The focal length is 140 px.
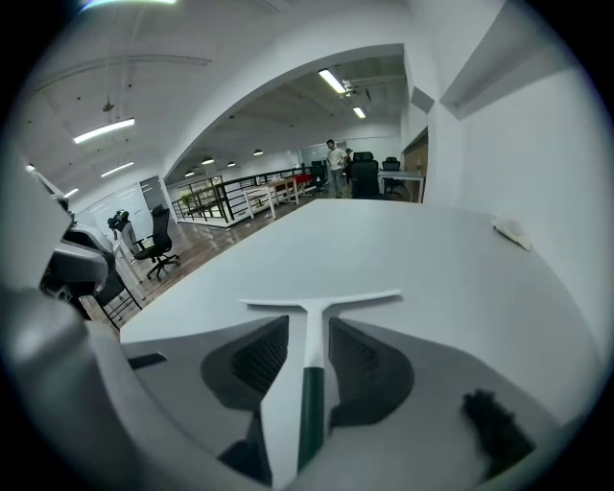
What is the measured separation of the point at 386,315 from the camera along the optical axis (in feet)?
0.580

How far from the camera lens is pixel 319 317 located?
0.167 meters

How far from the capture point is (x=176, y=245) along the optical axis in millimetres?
2710

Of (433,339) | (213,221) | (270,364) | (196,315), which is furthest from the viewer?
(213,221)

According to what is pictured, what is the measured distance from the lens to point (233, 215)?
10.752 ft

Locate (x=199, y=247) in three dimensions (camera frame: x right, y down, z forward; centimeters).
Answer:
(-211.8, 0.5, 237.9)

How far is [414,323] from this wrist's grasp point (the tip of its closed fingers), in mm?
163

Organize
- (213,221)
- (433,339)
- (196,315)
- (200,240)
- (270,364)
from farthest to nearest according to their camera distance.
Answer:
(213,221), (200,240), (196,315), (433,339), (270,364)

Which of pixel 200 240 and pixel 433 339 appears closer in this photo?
pixel 433 339

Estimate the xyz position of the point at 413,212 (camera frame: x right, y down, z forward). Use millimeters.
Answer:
(431, -146, 518)

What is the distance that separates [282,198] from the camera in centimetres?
449.0

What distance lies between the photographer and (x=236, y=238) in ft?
8.149

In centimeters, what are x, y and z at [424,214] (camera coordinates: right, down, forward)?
(46.1, -13.5, 48.8)

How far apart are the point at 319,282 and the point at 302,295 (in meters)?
0.042

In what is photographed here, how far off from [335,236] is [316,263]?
5.26 inches

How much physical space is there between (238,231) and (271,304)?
2.921 metres

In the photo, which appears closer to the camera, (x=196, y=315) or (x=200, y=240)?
(x=196, y=315)

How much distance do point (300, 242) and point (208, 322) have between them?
291 mm

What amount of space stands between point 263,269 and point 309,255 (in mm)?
112

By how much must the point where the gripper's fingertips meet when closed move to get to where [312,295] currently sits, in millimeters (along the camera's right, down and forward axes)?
(11, 27, 126)

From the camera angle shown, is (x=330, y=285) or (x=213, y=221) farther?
(x=213, y=221)

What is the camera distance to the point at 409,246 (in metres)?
0.313

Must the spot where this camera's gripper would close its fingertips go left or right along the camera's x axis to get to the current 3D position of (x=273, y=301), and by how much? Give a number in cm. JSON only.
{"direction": "left", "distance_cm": 5.0}

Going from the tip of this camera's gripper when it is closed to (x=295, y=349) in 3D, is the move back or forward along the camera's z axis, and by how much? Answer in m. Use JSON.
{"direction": "forward", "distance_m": 0.049}

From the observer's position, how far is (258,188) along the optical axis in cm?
285.6

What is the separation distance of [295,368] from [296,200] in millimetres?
4128

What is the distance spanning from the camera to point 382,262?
28.0 centimetres
